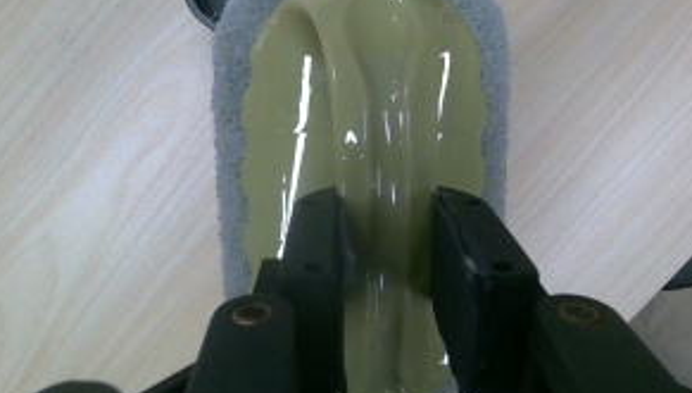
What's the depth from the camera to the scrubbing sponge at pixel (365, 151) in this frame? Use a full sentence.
The depth of the scrubbing sponge at pixel (365, 151) is 0.100 metres.

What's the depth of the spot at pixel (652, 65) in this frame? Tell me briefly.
The depth of the spot at pixel (652, 65) is 0.252 metres.

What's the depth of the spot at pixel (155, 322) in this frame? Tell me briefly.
The depth of the spot at pixel (155, 322) is 0.253 metres.

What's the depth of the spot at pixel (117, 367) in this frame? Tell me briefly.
The depth of the spot at pixel (117, 367) is 0.255 metres.

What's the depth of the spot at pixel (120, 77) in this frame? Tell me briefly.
The depth of the spot at pixel (120, 77) is 0.232 metres.

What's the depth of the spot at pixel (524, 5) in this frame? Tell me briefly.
The depth of the spot at pixel (524, 5) is 0.242 metres.

